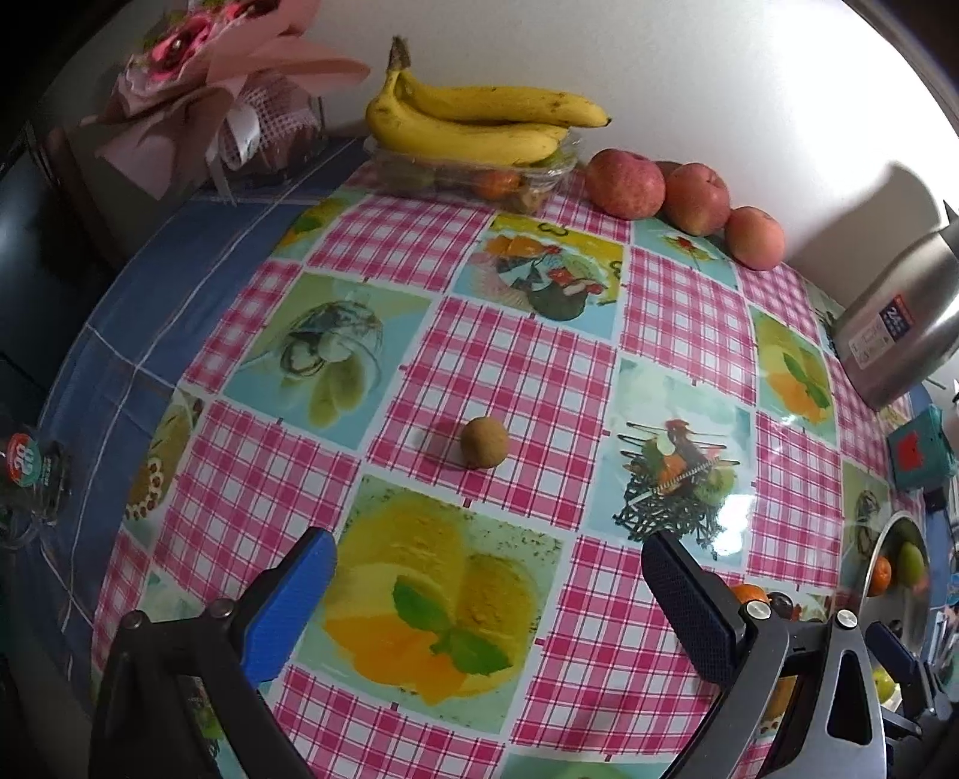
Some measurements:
Compared with the orange at pixel x=750, y=593, is the small brown fruit at pixel x=484, y=439 further right or left in the photo?
=> left
In terms of width, is the small brown fruit at pixel x=484, y=439 larger than 1 cm?
=> Yes
From what you can see on screen, is the small brown fruit at pixel x=484, y=439 up or down from the orange at pixel x=750, y=593?
=> up
